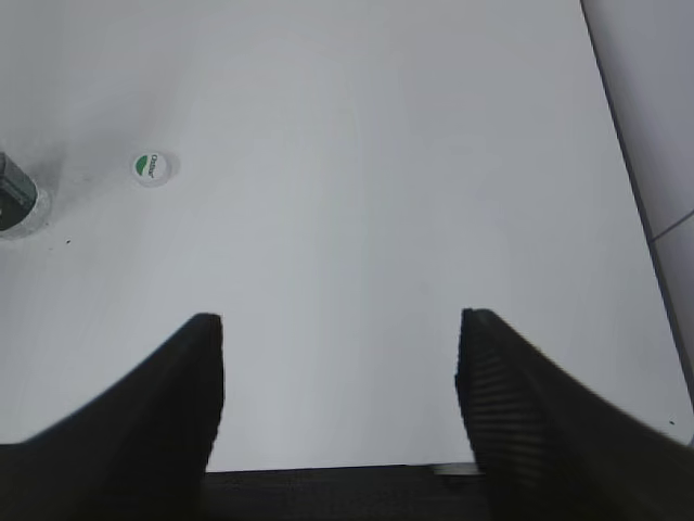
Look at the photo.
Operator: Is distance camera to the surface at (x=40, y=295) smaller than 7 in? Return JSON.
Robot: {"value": false}
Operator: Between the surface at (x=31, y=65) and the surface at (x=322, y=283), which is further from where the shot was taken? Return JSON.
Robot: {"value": "surface at (x=31, y=65)"}
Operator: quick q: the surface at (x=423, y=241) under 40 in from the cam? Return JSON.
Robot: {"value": true}
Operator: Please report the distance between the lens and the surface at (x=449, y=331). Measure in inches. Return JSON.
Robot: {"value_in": 17.4}
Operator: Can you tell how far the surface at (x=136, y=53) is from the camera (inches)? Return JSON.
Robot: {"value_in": 21.1}
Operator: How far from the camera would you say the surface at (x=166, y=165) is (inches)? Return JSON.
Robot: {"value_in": 19.3}
